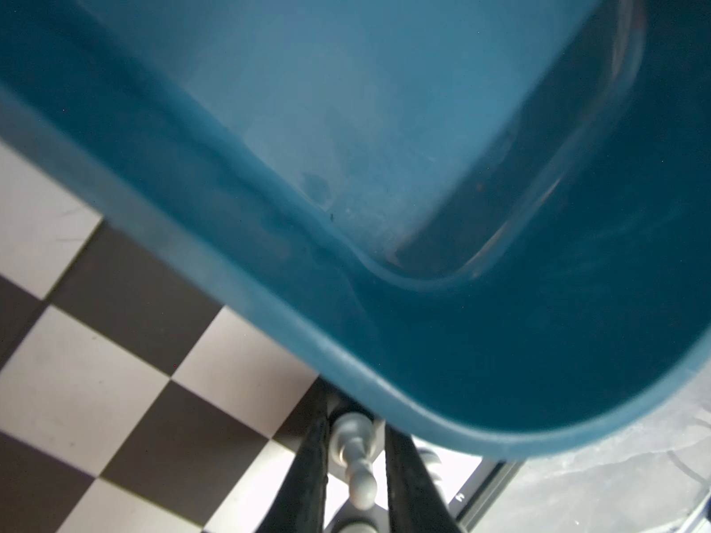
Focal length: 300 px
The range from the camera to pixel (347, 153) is 10.1 cm.
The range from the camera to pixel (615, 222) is 8.8 cm.
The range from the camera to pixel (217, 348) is 9.0 cm.
